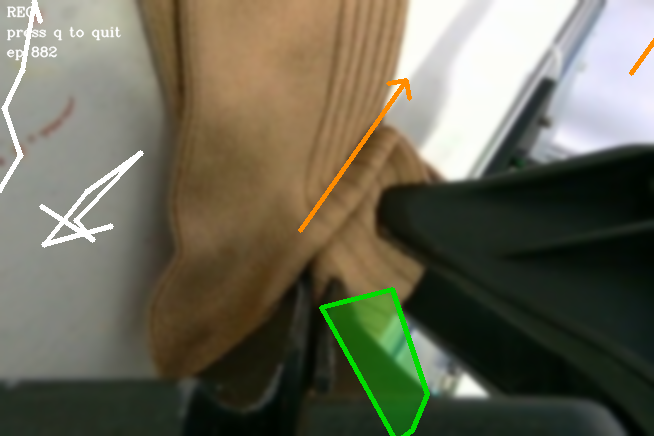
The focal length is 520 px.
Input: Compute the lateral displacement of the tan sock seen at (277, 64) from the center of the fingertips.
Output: Left by 0.3 inches
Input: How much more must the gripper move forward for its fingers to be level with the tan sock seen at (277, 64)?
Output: About 0.4 inches
